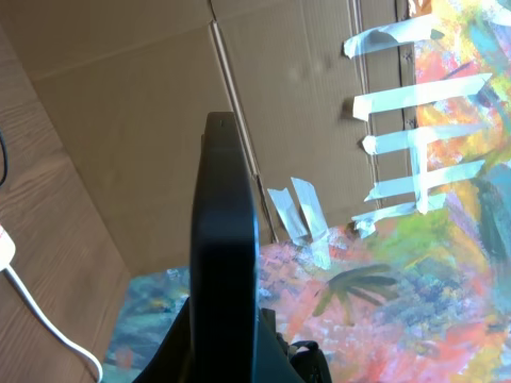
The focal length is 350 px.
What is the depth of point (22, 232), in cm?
64.6
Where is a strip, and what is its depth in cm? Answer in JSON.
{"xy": [424, 94], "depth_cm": 85.6}
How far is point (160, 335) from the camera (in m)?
1.21
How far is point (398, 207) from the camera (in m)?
1.00
